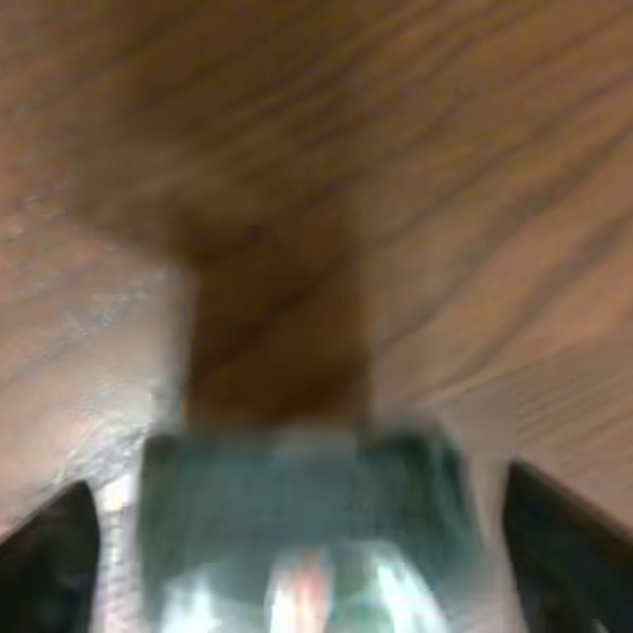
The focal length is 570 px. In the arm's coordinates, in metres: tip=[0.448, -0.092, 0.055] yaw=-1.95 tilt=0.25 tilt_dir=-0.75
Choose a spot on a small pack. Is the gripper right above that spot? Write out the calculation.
Small pack: at (301, 502)
Where the gripper would land: (265, 394)
Offset right in the image ≈ 0.008 m
Offset up in the image ≈ -0.024 m
Image right, in the arm's axes = (cos(yaw), sin(yaw)) = (cos(-1.95), sin(-1.95)) = (-0.370, -0.929)
Image up, in the arm's axes = (-sin(yaw), cos(yaw)) = (0.929, -0.370)
Move = offset right · image right + offset up · image up = 0.008 · (-0.370, -0.929) + (-0.024) · (0.929, -0.370) = (-0.025, 0.001) m
Goal = tip + move = (0.448, -0.092) + (-0.025, 0.001) = (0.423, -0.091) m
Length of the move = √((-0.025)² + 0.001²) = 0.025 m
Lined up (within 0.02 m)? 0.025 ≥ 0.02, so no
